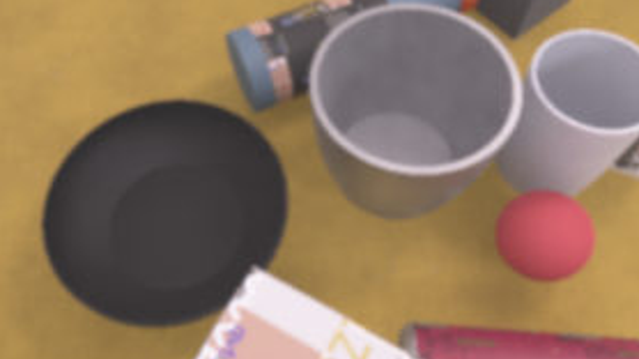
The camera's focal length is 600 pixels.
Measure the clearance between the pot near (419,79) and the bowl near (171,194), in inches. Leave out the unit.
1
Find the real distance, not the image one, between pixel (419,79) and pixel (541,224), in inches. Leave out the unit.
5
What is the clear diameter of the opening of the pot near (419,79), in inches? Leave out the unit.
4
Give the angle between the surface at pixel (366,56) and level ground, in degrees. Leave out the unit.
83
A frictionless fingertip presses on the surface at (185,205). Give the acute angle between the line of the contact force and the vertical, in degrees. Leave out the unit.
0
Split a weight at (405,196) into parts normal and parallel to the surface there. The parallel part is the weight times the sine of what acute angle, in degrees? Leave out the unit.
83
